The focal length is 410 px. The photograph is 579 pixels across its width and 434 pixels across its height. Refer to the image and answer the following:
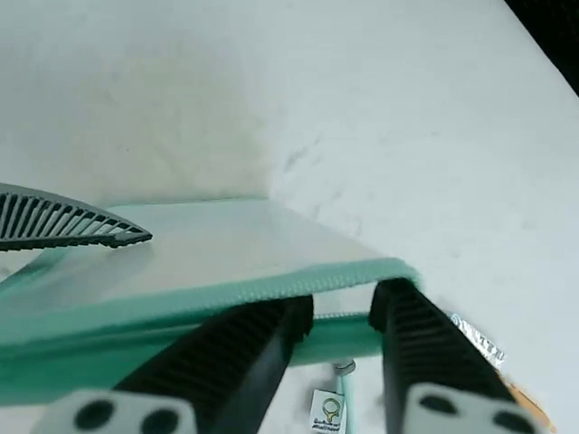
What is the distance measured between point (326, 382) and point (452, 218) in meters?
0.157

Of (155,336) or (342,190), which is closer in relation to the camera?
(155,336)

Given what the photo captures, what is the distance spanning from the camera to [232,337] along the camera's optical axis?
0.337ft

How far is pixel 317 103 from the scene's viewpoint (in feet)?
0.989

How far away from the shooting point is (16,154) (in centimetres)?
26.1

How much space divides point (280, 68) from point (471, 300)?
0.753 feet

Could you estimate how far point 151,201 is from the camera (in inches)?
10.79

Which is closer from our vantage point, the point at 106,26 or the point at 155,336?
the point at 155,336

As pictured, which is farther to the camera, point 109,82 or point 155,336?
point 109,82

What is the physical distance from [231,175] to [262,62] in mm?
85

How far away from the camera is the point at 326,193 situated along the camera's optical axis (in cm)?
30.0

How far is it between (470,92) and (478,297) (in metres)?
0.162

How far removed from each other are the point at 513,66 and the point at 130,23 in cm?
29.1

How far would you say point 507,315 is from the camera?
32.6 cm

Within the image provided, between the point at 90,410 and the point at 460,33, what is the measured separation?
13.63 inches

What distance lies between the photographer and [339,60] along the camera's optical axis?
1.002ft

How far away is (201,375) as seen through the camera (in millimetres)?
87

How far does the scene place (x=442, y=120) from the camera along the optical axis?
12.55 inches

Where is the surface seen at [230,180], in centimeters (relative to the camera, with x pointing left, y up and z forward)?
(4.8, 2.6, 28.6)

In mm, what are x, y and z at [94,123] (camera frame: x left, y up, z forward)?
(134, 62, 269)

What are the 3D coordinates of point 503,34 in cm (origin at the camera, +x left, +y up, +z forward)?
(-16.4, 14.6, 32.7)
